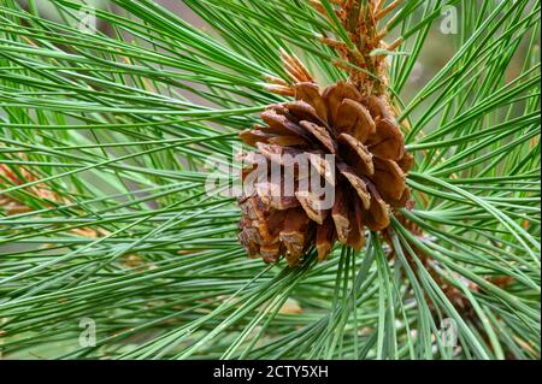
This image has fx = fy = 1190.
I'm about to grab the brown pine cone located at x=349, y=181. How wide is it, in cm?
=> Around 6.8cm.
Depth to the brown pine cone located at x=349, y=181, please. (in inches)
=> Around 19.0in.
